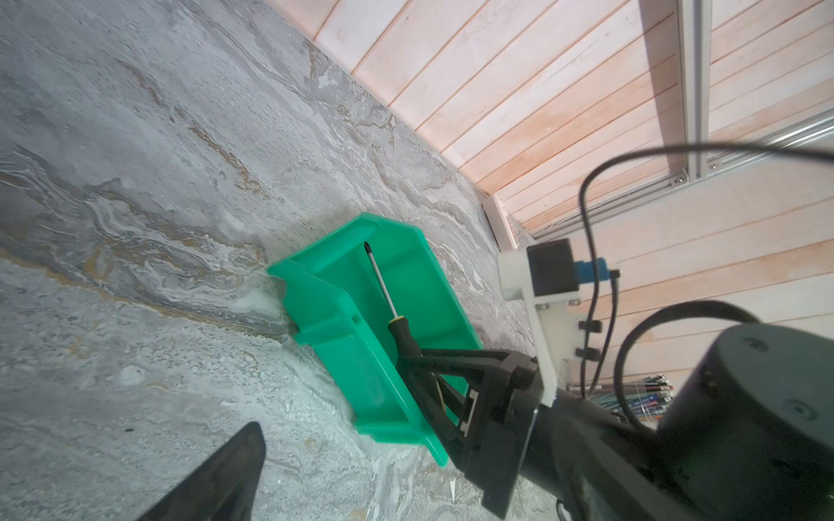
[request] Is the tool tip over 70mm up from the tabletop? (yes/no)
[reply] yes
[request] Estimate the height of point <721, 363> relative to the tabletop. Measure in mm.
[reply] 234mm
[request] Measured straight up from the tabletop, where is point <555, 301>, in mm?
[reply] 181mm
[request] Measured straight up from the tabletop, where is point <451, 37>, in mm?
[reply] 114mm
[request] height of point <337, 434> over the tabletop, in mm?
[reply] 0mm
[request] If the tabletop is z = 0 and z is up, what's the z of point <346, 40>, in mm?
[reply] 15mm
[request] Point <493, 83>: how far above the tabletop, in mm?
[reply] 123mm
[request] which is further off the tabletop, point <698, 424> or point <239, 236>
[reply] point <698, 424>
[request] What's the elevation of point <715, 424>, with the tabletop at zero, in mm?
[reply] 225mm
